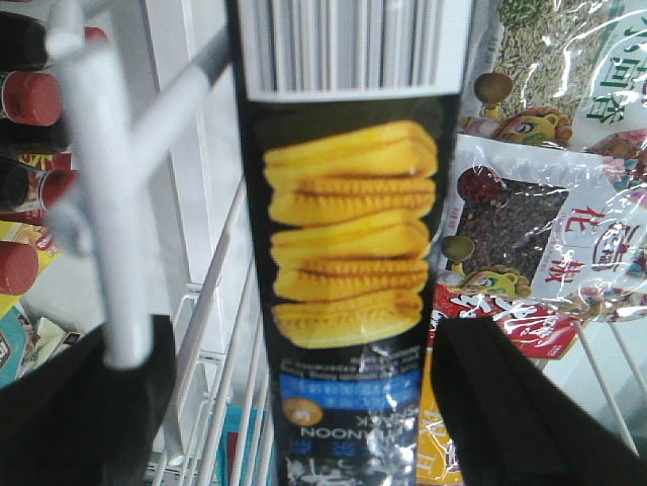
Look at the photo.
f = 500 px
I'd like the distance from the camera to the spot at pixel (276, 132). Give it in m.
0.076 m.
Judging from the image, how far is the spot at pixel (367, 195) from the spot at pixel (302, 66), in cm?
2.3 cm.
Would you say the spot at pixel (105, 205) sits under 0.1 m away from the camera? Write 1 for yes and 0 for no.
1
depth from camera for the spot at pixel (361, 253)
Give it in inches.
3.4 in.
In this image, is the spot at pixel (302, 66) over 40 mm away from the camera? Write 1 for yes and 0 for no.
1
